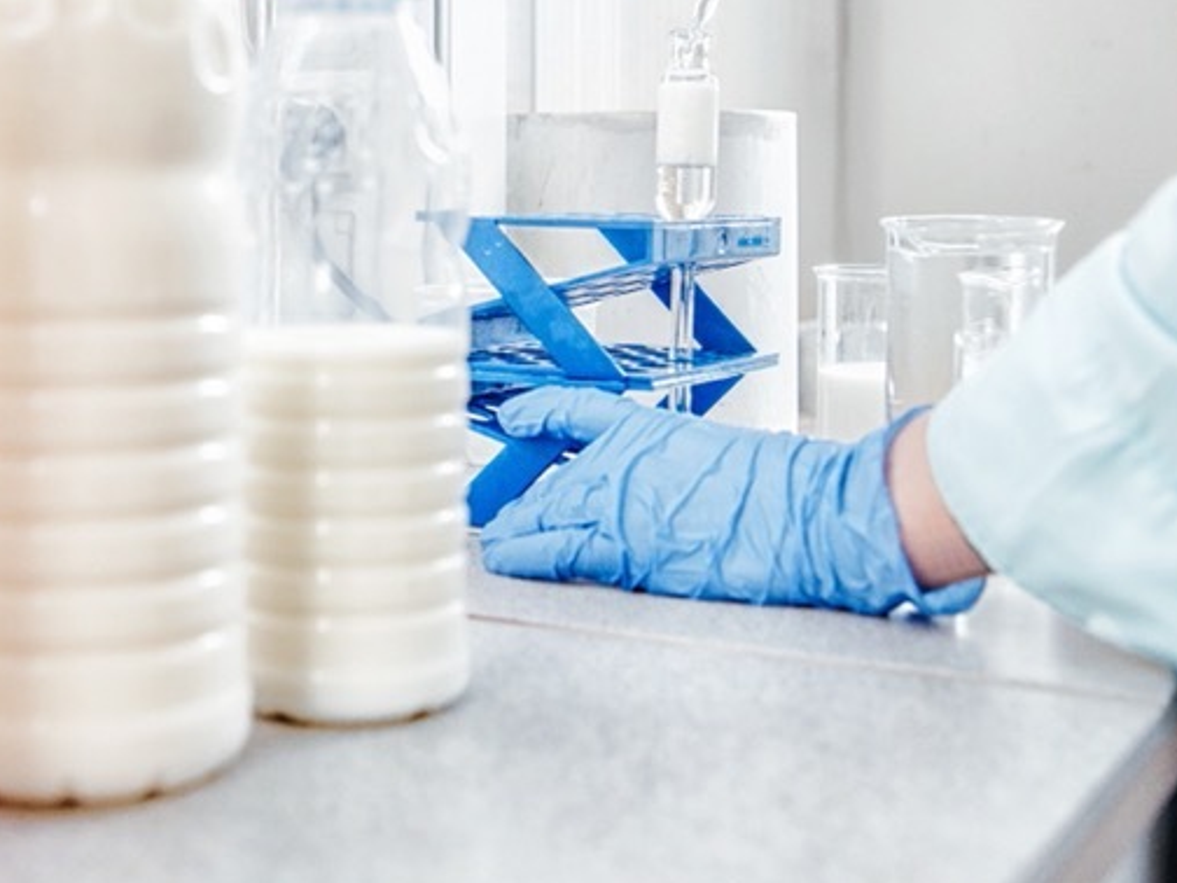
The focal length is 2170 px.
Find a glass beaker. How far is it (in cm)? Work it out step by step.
Position in the image: (944, 295)
Endpoints: (888, 412), (1005, 213)
Span in the image = √((1005 - 888)² + (412 - 213)²) = 231 px
True span ≈ 9.4 cm
Distance = focal length × true span / span in the image = 2170 × 9.4 / 231 = 88.3 cm
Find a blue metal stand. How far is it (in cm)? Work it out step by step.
Position in the image: (573, 349)
Endpoints: (470, 402), (778, 223)
Span in the image = √((778 - 470)² + (402 - 223)²) = 356 px
True span ≈ 12.9 cm
Distance = focal length × true span / span in the image = 2170 × 12.9 / 356 = 78.6 cm
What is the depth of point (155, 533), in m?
0.455
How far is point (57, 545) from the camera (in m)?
0.450
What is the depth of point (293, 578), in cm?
51.0
